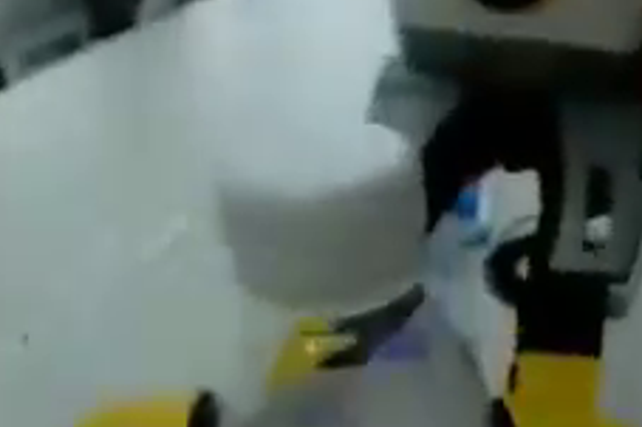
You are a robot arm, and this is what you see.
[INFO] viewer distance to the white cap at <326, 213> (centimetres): 8
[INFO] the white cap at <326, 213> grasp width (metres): 0.03
